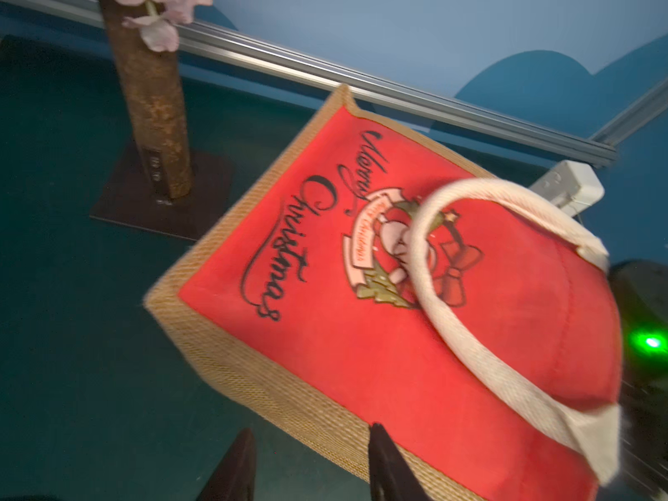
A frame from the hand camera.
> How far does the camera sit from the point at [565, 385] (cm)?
19.1cm
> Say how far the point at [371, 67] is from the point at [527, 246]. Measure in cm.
40.3cm
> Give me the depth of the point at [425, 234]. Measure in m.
0.218m
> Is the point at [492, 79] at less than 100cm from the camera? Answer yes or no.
yes
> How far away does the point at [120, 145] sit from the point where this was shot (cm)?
35.3cm
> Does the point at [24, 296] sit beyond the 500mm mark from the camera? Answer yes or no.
no
